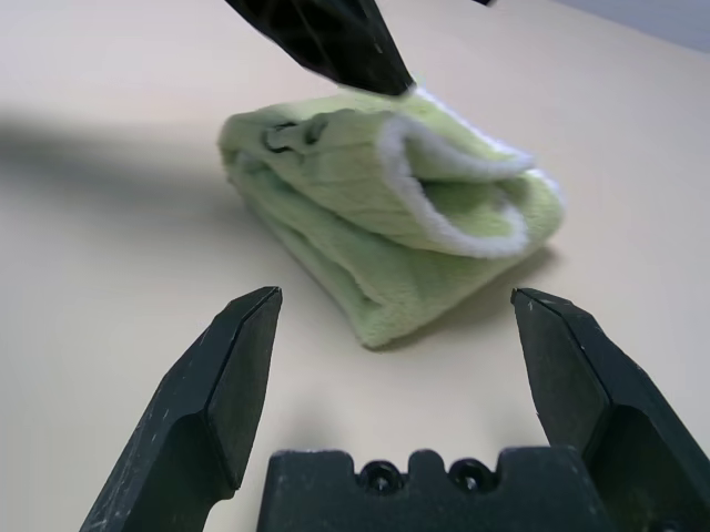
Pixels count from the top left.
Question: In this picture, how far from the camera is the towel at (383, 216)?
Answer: 17.3cm

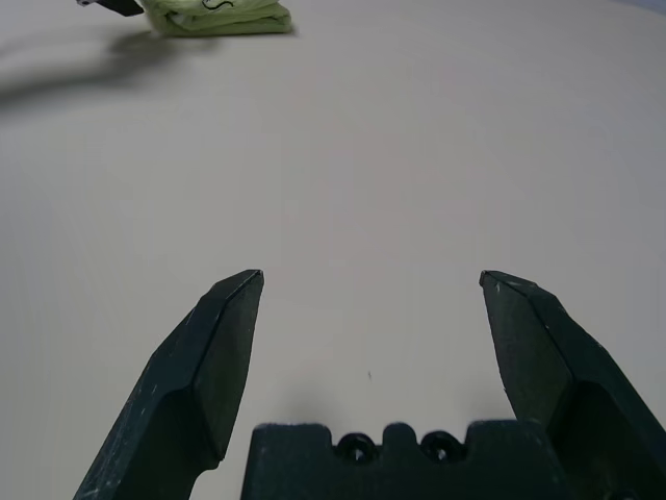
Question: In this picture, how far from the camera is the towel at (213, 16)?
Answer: 46.0cm

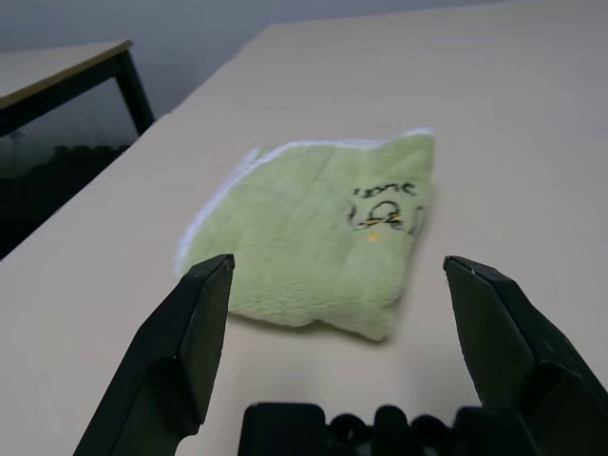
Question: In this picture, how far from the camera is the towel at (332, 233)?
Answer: 22.0cm

